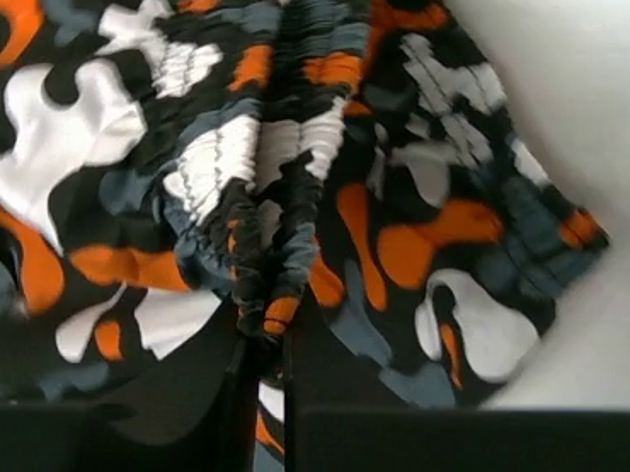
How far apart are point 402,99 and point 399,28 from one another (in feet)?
0.080

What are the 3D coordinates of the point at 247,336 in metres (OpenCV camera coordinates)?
(-0.010, 0.015, 0.104)

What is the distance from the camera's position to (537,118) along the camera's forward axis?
0.236m

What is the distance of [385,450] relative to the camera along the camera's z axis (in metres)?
0.033

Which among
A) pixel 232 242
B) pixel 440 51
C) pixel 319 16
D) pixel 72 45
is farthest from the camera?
pixel 440 51

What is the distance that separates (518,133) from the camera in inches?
9.51

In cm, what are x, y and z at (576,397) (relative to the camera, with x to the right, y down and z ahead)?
(10.4, 6.4, 27.0)

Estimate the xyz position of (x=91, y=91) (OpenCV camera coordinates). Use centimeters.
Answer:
(-6.4, -4.2, 18.8)

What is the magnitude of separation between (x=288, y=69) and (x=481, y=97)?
0.091 m

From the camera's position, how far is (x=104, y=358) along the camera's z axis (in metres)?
0.207

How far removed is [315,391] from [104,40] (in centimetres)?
15.1

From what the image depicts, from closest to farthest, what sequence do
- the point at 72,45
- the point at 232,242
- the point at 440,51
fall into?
the point at 232,242 < the point at 72,45 < the point at 440,51

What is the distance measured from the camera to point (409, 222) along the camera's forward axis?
8.65 inches

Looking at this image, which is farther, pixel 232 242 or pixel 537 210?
pixel 537 210

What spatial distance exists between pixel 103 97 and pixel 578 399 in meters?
0.212

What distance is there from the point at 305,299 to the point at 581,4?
15.5cm

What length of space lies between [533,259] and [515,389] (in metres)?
0.077

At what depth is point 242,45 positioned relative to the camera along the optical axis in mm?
160

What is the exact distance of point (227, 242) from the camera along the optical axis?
128 mm

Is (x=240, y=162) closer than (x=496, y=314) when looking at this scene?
Yes

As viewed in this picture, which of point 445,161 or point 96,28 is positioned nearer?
point 96,28

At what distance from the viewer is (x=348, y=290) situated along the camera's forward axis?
0.666ft

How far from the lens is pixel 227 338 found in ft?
0.336
